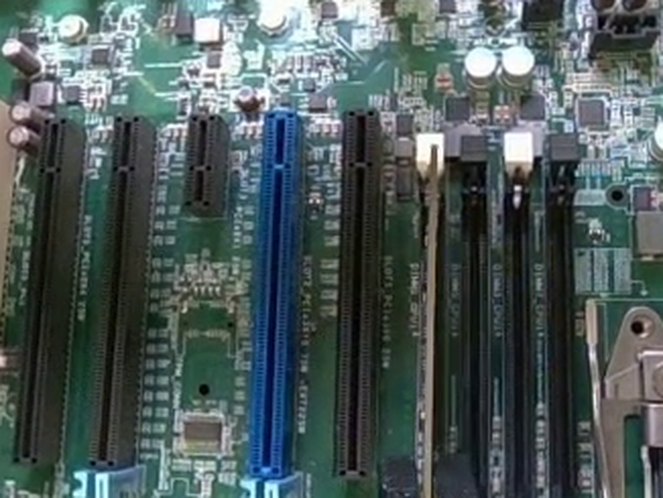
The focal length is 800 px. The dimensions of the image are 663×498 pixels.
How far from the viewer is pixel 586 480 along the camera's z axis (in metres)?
0.182

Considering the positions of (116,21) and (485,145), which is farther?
(116,21)

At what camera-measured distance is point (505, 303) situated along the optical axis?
192 mm

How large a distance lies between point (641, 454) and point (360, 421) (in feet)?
0.213

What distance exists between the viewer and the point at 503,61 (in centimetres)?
19.7

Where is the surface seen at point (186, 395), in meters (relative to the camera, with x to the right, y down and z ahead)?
(-0.037, 0.037, 0.205)

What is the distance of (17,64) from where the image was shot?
0.223m

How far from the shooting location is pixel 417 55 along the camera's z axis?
210mm

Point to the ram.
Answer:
(432, 368)

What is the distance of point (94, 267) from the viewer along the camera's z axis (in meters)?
0.215

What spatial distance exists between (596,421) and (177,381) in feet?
0.339

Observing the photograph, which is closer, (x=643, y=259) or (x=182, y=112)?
(x=643, y=259)

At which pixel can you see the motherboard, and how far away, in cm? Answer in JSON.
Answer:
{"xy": [200, 326], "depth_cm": 20.7}

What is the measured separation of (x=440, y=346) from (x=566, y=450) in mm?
38

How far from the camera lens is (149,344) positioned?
0.209m

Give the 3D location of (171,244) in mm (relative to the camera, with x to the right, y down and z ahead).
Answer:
(-42, -1, 213)

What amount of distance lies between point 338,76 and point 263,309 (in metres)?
0.066

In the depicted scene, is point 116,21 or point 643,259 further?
point 116,21

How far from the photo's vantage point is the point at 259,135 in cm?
21.4
